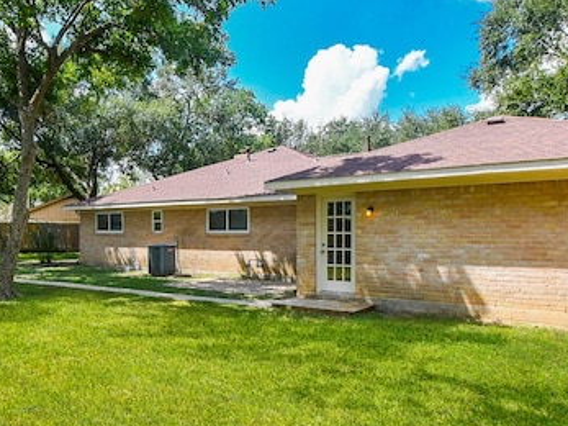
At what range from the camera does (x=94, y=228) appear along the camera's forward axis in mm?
19119

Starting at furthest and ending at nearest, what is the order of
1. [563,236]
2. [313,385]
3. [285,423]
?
[563,236], [313,385], [285,423]

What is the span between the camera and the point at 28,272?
1567 cm

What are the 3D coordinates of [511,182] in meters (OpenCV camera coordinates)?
(3.71, -0.48, 7.96)

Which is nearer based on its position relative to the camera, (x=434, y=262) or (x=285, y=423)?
(x=285, y=423)

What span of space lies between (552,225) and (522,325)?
5.49 ft

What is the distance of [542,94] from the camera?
19.2 m

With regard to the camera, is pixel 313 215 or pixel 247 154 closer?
pixel 313 215

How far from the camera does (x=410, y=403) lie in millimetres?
4255

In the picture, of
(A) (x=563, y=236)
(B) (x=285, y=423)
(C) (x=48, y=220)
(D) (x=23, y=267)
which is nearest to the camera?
(B) (x=285, y=423)

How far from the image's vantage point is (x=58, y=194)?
120ft

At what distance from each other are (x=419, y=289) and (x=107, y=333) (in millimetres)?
5506

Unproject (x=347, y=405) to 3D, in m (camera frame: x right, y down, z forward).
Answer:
(0.56, 1.73, 4.18)

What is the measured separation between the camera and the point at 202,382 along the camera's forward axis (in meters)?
4.73

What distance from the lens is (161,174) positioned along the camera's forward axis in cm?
2810

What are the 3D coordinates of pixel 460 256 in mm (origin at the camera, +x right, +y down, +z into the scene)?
(3067, 775, 8372)

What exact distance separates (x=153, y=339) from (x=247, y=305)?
3.18 metres

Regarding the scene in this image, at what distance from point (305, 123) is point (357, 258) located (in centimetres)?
3607

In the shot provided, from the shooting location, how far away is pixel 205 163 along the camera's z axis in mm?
28160

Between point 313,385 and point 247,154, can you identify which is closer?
point 313,385

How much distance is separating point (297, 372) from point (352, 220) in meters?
4.93

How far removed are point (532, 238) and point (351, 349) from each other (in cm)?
383

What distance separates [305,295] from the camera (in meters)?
10.1
